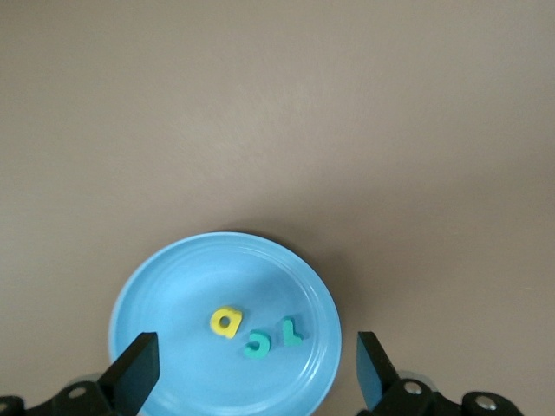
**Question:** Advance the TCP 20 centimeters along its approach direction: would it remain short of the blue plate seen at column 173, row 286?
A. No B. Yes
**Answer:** A. No

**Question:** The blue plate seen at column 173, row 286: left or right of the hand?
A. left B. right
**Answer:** A. left

